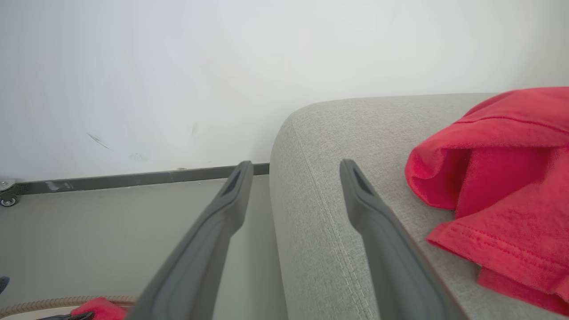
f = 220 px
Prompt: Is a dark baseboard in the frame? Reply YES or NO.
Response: YES

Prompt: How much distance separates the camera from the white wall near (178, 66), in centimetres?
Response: ~56 cm

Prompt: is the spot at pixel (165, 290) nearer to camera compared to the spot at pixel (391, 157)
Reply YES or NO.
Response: YES

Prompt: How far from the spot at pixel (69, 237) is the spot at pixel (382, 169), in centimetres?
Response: ~84 cm

